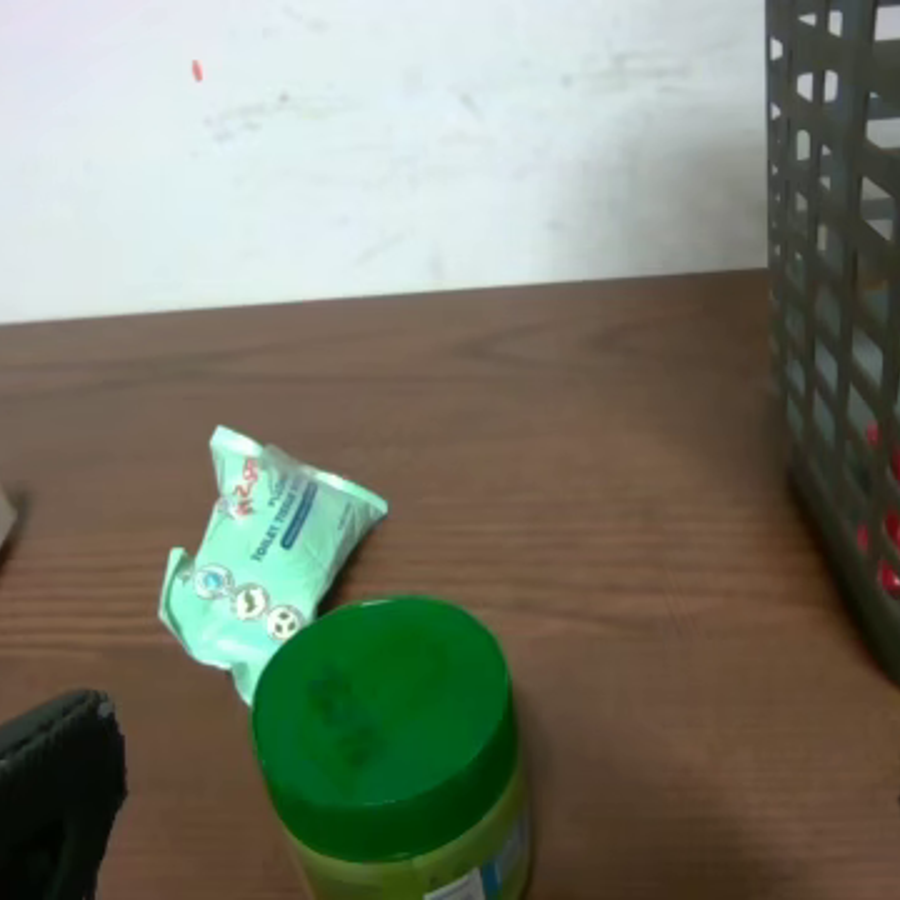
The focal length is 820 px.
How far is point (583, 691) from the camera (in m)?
0.303
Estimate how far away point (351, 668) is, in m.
0.212
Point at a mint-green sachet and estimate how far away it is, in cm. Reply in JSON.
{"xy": [293, 516], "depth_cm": 33.7}
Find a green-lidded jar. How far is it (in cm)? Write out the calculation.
Pixel: (383, 701)
Opposite edges: (264, 775), (516, 739)
Size in the image = sqrt((516 - 264)^2 + (775 - 739)^2) = 255 px
Physical size: about 6.1 cm
Depth = focal length * physical size / size in the image = 820 * 6.1 / 255 = 19.6 cm
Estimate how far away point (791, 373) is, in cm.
33.7
